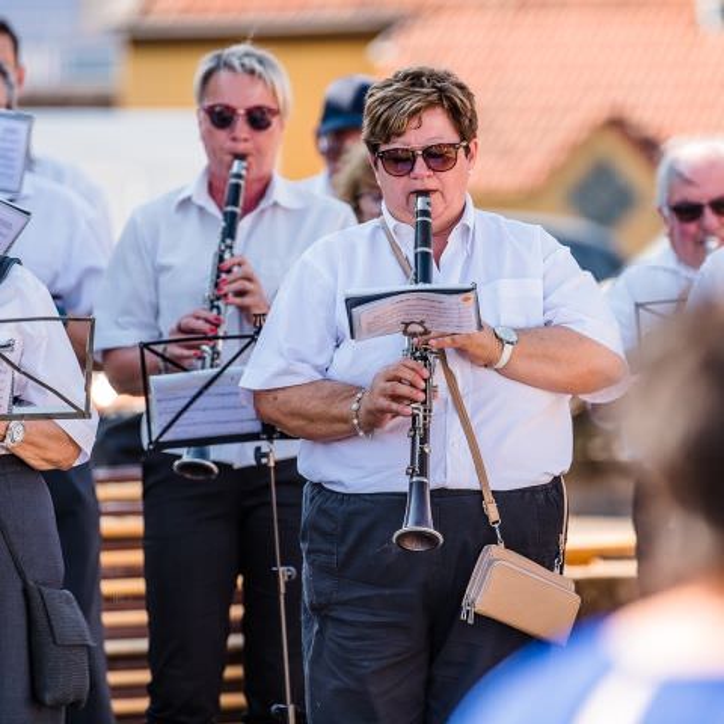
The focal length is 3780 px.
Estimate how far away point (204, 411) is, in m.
9.297
